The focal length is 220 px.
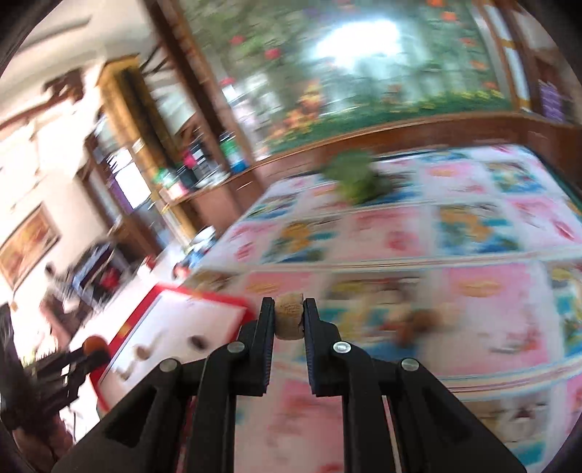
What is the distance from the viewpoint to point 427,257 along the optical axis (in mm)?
238

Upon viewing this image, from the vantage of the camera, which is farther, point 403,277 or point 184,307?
point 184,307

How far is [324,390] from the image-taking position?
6.0cm

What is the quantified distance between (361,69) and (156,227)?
3882 millimetres

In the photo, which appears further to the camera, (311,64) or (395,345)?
(311,64)

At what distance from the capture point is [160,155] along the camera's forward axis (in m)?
1.777

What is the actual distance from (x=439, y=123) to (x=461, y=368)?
1.198 metres

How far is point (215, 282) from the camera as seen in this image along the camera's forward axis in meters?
0.394

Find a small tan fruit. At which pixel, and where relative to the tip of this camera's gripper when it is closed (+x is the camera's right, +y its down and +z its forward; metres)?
(289, 317), offset (0.000, -0.003, -0.026)

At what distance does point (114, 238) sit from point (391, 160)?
15.954 feet

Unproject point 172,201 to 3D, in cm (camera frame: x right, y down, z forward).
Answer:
(-106.5, -40.7, 184.9)

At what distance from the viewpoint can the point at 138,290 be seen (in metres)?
2.532

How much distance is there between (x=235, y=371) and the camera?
66mm

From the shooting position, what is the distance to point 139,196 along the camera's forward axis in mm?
3913

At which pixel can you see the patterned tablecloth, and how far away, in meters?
[473, 298], 0.166 meters

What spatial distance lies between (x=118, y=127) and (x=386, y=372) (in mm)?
2637

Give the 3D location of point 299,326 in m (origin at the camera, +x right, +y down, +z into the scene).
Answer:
(0.005, 0.039, 0.102)

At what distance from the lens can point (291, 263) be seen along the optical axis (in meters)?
0.351

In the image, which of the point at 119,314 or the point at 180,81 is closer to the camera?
the point at 180,81
